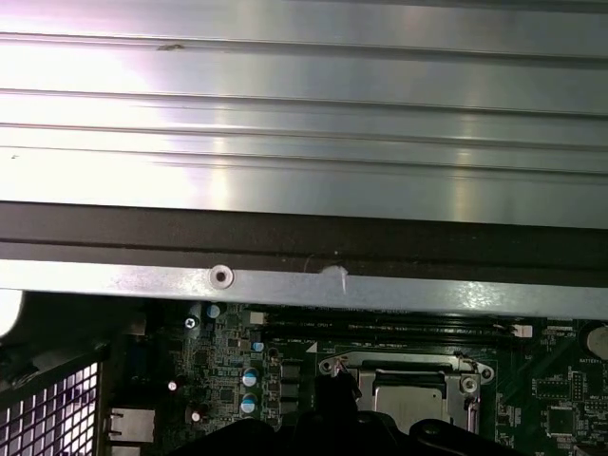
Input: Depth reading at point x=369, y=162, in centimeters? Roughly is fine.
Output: 24
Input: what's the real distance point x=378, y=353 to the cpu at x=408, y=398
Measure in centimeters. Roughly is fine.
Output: 3
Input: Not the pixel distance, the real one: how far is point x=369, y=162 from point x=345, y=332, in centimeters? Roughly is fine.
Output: 11
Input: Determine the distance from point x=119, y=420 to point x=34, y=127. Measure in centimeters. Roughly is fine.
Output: 19
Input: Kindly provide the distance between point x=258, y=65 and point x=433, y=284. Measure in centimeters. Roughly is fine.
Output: 22
